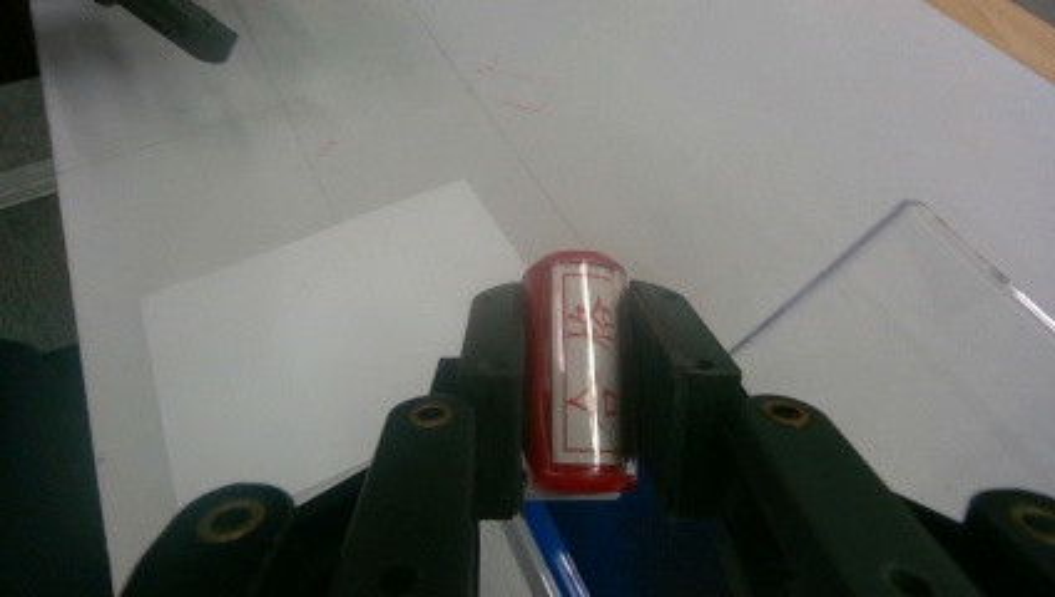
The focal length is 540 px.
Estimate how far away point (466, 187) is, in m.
0.253
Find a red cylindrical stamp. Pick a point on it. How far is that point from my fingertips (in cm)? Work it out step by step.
Where the fingertips would meet: pixel (569, 329), depth ≈ 11.2 cm
Red cylindrical stamp: pixel (580, 463), depth ≈ 8.6 cm
Forward = object depth − fingertip depth = 8.6 − 11.2 = -2.6 cm
Right of the fingertips ≈ 0.0 cm
Down from the fingertips ≈ 2.0 cm
Total distance = √(forward² + right² + down²) = √((-2.6)² + 0.0² + 2.0²) = 3.3 cm
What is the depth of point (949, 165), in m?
0.275
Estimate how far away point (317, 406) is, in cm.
19.7
